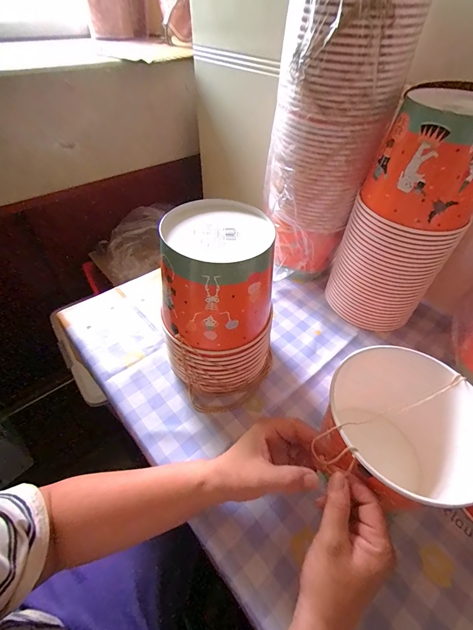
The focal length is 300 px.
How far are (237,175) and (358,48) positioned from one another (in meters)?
0.87

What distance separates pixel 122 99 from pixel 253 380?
948mm

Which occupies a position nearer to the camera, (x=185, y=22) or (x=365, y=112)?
(x=365, y=112)

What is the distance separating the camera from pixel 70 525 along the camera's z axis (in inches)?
12.21

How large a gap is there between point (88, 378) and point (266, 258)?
2.371ft

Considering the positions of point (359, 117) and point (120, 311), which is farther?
point (120, 311)

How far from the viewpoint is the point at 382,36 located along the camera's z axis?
34.8cm

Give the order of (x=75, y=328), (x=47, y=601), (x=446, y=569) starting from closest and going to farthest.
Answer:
1. (x=446, y=569)
2. (x=47, y=601)
3. (x=75, y=328)

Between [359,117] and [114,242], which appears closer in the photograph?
[359,117]

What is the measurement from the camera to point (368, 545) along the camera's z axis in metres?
0.25

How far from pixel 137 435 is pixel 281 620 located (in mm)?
253

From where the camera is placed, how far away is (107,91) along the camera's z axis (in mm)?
849

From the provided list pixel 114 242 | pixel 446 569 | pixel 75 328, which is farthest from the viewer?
pixel 114 242

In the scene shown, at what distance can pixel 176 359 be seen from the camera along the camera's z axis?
41.7 centimetres

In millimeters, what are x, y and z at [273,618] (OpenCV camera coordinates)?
(36, 297, 293)

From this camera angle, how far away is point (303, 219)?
526 millimetres

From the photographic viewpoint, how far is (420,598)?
1.006ft

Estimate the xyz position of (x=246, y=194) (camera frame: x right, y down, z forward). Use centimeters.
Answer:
(4.0, -49.5, 123.0)

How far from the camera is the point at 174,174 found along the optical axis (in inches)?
44.74

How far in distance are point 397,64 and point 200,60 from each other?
2.261ft

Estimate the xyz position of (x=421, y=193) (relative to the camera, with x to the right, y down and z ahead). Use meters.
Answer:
(0.242, -0.159, 0.393)

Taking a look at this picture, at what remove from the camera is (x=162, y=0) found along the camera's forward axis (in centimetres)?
124.3

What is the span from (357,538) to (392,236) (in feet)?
1.28
